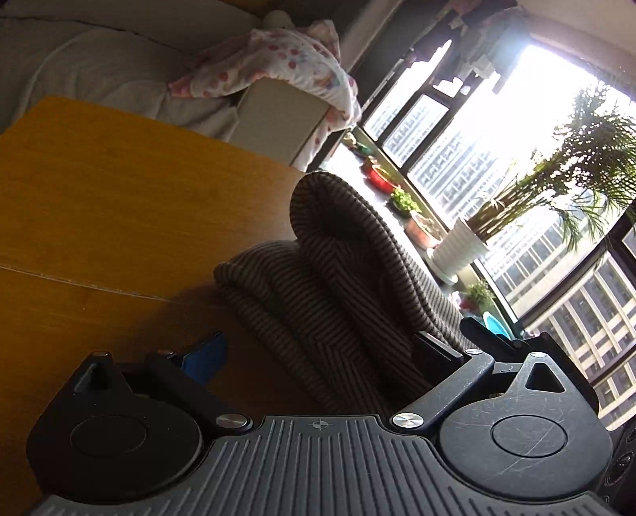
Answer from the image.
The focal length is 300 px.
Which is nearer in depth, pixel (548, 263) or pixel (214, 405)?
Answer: pixel (214, 405)
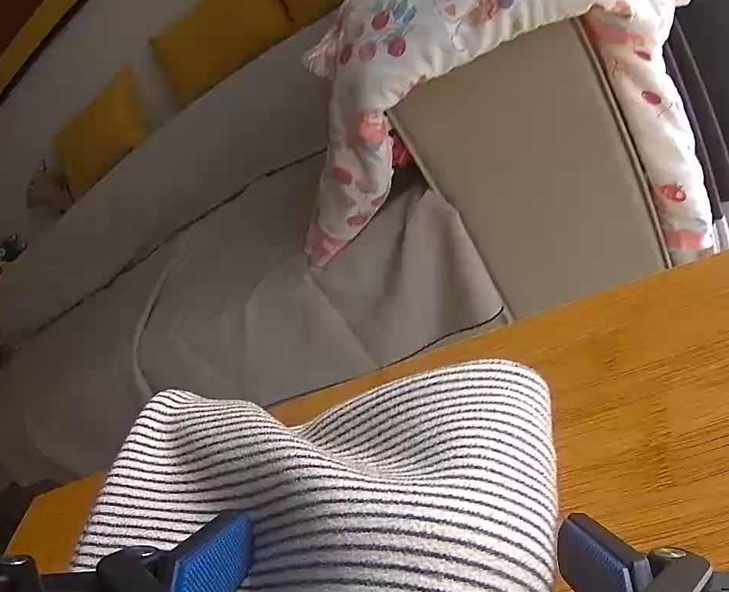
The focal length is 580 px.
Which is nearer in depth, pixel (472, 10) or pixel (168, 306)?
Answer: pixel (472, 10)
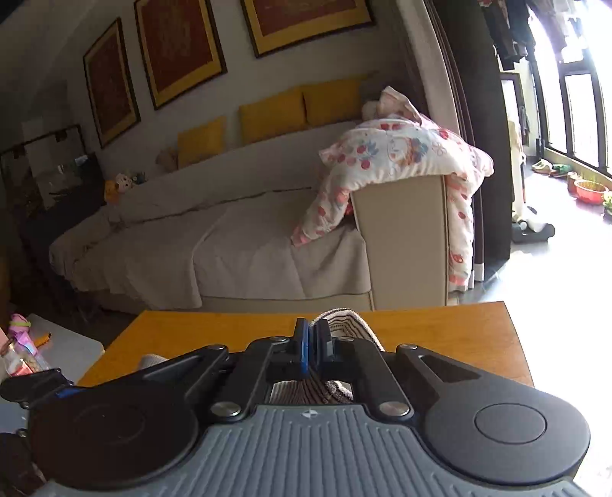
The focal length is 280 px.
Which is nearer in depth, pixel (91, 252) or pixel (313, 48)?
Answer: pixel (313, 48)
